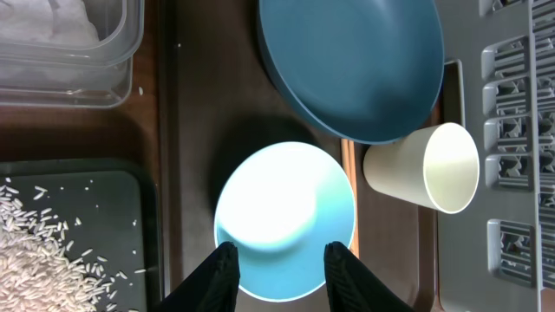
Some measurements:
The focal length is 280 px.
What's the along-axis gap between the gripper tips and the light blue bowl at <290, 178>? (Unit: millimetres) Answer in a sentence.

The forward offset of the light blue bowl at <290, 178> from the gripper's fingertips along the approach axis is 151mm.

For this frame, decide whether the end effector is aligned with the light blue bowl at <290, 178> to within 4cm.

No

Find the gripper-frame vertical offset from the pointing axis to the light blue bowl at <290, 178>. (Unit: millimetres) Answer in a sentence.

The gripper's vertical error to the light blue bowl at <290, 178>, expressed in its own frame, is 58mm down.

